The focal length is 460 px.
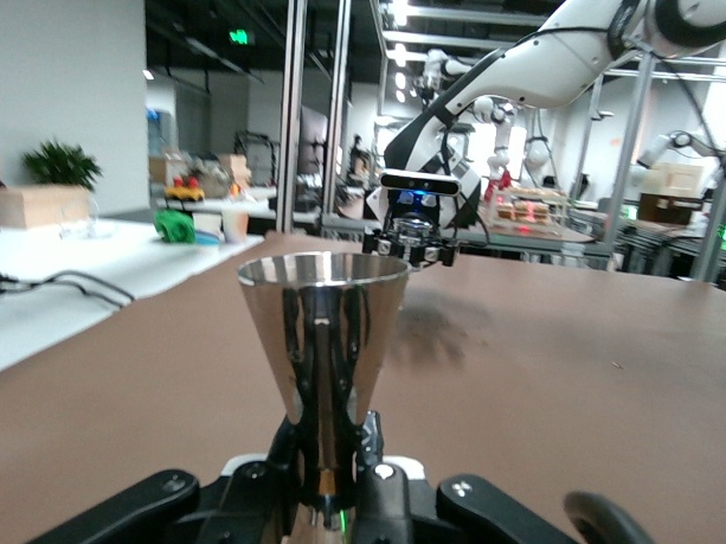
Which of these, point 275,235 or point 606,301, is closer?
point 606,301

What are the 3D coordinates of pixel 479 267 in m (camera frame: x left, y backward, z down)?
(-0.290, -1.149, -0.011)

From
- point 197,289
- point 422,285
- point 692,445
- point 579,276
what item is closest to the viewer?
point 692,445

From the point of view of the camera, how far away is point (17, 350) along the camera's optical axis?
1.644 ft

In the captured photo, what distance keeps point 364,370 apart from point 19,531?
0.278 meters

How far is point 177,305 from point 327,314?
0.622 m

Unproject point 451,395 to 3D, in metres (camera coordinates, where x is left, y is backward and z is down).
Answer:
(-0.093, -0.477, 0.129)

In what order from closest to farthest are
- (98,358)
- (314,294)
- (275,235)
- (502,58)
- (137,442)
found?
(314,294)
(137,442)
(98,358)
(502,58)
(275,235)

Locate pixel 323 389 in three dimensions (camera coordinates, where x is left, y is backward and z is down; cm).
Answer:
(1.0, -11.6, 3.0)

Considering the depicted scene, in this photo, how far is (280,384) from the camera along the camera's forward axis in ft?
0.404

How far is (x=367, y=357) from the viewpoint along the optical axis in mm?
117

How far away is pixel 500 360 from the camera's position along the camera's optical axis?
0.580 metres

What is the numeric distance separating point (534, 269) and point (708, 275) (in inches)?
19.34

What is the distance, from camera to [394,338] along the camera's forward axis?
2.036 feet

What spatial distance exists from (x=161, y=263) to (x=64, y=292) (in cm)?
22.7

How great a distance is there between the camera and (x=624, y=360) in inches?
24.26

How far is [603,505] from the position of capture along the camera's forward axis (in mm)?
107

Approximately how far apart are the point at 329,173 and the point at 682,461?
5.435 feet

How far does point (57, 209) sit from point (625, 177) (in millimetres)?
1943

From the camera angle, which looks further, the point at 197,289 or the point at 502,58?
the point at 197,289

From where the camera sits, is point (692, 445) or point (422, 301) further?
point (422, 301)

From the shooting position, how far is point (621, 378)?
1.829 feet

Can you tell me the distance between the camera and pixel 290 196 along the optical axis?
4.272 ft
